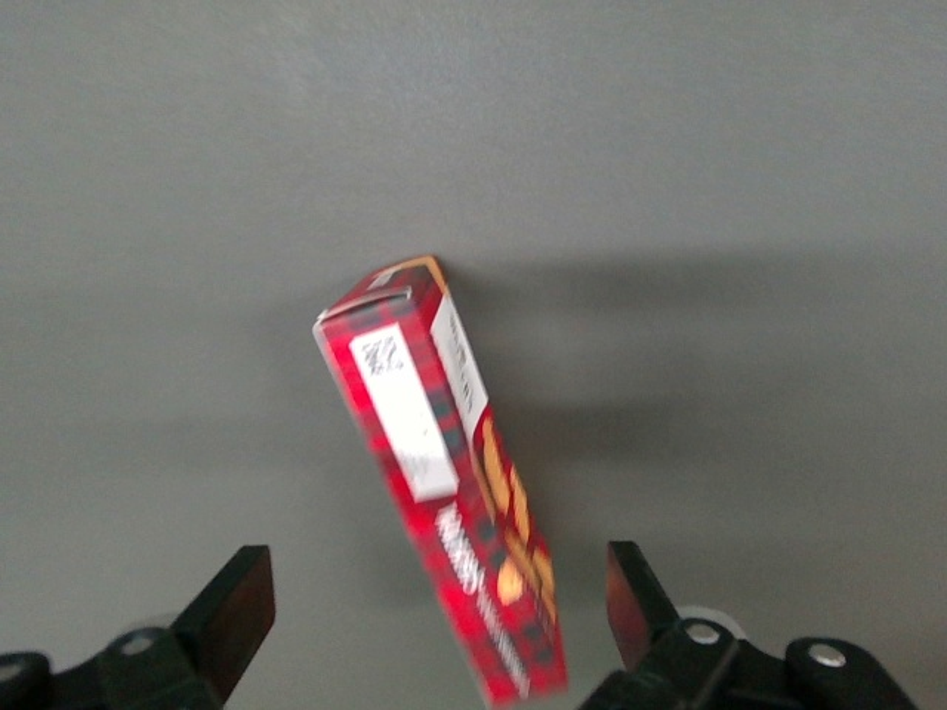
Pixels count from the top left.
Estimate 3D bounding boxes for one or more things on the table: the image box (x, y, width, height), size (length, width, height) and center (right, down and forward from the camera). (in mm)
red cookie box: [314, 256, 253, 450], [212, 42, 106], [-4, 56, 294] mm

